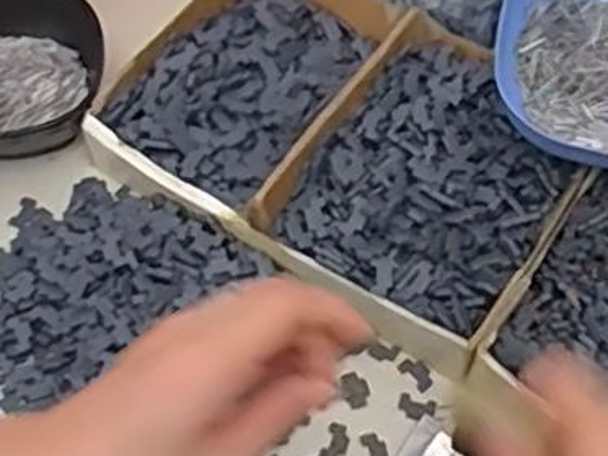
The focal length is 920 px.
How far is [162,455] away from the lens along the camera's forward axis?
12.09 inches

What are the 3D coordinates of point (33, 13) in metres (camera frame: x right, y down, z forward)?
(-0.160, -0.127, 0.554)

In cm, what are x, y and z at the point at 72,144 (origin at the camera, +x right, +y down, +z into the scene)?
(-13.2, -4.8, 53.5)

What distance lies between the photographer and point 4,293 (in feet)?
1.552

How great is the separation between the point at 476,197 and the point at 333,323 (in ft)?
0.576

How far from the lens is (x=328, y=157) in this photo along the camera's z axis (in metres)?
0.467

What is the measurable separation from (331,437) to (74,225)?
0.174 meters

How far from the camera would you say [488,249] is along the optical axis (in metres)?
0.461

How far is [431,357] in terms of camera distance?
462 millimetres

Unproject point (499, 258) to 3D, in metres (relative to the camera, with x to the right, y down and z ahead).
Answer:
(0.099, 0.015, 0.461)

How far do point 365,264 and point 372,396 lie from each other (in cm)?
6.7

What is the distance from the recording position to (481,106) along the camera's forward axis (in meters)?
0.502

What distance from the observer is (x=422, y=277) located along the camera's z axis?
0.447 m

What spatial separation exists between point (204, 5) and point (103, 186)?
0.390 feet

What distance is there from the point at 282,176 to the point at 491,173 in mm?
113

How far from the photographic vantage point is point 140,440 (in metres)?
0.308

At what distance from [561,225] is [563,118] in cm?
6.2

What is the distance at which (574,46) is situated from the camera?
49.6cm
